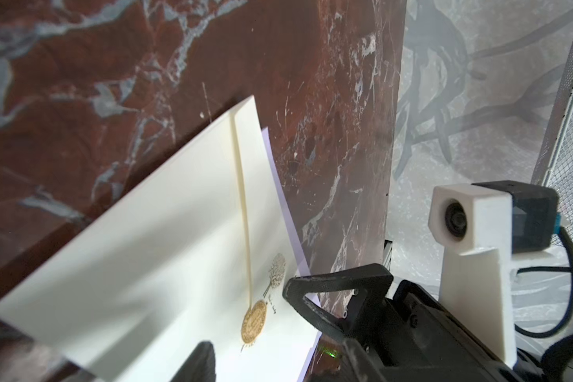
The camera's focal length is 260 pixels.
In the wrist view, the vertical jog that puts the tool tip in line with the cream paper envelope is 1.8 cm up.
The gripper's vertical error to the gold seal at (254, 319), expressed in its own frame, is 4.5 cm down.
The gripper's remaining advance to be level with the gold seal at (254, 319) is 5.4 cm.
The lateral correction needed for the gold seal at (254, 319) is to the left.
